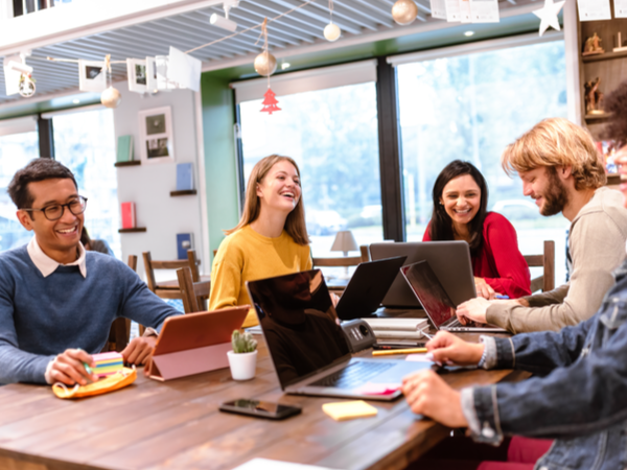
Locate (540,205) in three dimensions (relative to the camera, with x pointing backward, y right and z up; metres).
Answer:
(-1.89, 0.72, 0.09)

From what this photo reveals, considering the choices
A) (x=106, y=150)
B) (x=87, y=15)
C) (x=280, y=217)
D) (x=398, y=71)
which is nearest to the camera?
(x=280, y=217)

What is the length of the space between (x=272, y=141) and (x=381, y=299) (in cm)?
430

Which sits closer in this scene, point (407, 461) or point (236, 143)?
point (407, 461)

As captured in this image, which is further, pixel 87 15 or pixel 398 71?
pixel 398 71

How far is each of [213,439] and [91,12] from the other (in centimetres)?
436

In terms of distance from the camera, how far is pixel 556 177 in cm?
183

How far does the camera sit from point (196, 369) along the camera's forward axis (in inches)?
61.0

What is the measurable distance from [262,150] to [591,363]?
220 inches

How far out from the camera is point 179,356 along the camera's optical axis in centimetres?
153

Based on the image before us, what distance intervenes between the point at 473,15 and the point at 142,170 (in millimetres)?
4375

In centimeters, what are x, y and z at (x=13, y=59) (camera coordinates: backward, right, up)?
(-485, -245, 144)

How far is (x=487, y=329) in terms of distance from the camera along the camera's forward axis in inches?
74.6

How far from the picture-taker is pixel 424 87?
5.47 meters

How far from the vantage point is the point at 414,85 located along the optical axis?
5.52 m

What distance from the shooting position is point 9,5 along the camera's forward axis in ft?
17.5

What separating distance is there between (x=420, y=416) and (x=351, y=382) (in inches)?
10.2

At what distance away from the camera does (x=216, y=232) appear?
6.07 meters

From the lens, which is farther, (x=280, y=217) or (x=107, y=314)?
(x=280, y=217)

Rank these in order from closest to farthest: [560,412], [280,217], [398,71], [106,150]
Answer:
[560,412] < [280,217] < [398,71] < [106,150]

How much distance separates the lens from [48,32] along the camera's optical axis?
4812 millimetres

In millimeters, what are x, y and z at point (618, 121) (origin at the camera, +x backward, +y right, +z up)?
(-1146, 587, 218)

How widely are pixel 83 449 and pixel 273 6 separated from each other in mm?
3770
